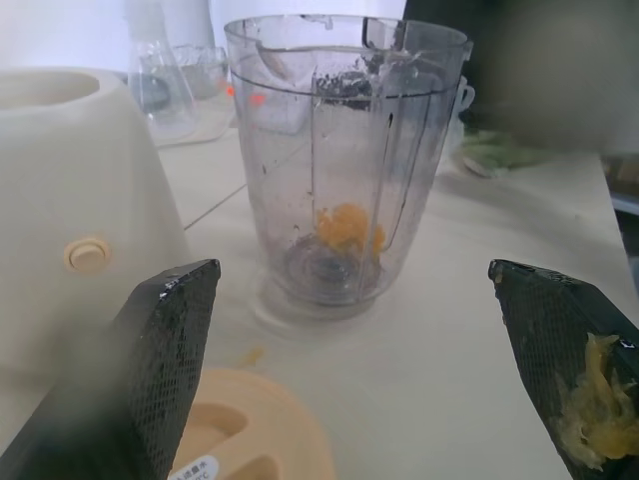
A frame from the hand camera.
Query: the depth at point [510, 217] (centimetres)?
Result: 40.2 centimetres
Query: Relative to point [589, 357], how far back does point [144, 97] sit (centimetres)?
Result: 46.2 centimetres
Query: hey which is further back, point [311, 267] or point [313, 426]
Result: Point [311, 267]
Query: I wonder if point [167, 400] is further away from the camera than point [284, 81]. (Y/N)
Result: N
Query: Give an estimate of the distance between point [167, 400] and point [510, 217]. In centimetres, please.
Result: 40.8 centimetres
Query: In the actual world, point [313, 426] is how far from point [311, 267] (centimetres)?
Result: 9.0 centimetres
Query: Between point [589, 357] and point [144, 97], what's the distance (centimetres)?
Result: 57.7 centimetres
